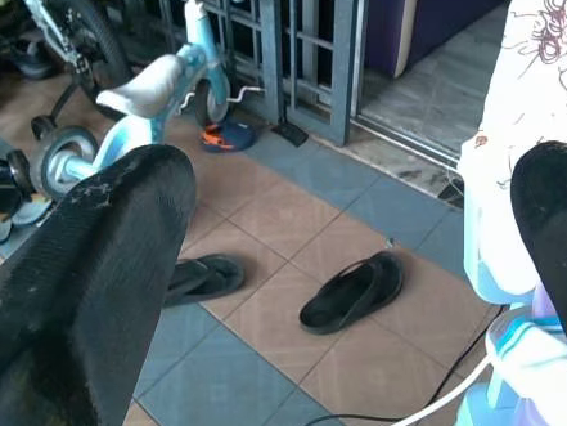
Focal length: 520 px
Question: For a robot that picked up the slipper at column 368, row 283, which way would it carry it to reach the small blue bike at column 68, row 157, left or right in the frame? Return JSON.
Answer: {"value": "left"}

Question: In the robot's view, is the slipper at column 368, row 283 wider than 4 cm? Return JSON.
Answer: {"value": true}

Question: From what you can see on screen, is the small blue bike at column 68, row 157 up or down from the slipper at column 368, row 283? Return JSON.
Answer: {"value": "up"}

